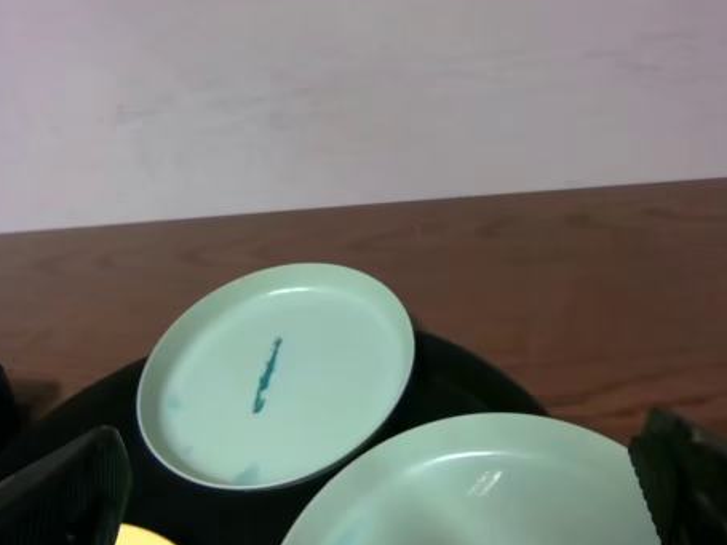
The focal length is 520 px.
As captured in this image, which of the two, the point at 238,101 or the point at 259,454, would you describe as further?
the point at 238,101

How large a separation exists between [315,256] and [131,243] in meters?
0.249

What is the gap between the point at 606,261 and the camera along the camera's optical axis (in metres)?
0.440

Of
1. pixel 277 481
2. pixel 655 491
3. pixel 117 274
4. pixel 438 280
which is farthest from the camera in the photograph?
pixel 117 274

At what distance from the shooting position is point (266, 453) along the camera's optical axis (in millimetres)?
305

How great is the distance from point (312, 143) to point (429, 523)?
43.5 cm

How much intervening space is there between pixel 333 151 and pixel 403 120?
86 mm

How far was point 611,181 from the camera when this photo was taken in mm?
562

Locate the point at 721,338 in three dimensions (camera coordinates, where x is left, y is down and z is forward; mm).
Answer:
(-239, 44, 341)

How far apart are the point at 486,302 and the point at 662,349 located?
4.98 inches

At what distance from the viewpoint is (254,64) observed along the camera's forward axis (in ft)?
1.794

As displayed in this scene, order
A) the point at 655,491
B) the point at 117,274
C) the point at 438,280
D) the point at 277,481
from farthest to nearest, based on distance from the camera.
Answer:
the point at 117,274 → the point at 438,280 → the point at 277,481 → the point at 655,491

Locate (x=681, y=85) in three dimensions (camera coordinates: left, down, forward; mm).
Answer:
(-314, -184, 504)

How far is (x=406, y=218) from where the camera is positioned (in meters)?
0.569

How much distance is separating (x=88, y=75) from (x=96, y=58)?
0.024m

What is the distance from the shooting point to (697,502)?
0.079 metres

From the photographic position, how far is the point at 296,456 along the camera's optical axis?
0.298 m

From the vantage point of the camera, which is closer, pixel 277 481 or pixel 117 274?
pixel 277 481

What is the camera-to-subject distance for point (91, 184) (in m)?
0.654

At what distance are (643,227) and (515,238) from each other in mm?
117

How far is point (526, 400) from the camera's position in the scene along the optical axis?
311 millimetres

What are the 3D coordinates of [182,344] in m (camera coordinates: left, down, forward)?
(0.131, 0.052, 0.378)

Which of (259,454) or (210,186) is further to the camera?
(210,186)
